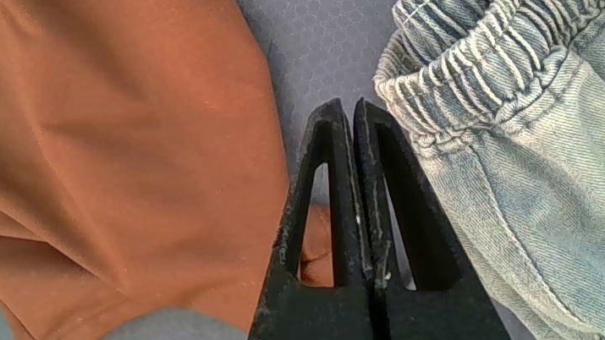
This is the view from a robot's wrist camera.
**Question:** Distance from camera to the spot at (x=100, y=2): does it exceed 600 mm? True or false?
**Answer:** False.

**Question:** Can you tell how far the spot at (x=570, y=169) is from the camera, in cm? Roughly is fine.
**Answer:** Looks like 24 cm.

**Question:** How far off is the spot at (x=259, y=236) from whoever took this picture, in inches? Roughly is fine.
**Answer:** Estimated at 13 in.

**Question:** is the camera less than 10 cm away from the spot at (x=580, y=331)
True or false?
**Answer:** False.

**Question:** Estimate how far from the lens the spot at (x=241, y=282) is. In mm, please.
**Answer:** Depth: 325 mm.

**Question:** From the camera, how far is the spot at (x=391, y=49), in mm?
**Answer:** Somewhere near 280 mm.

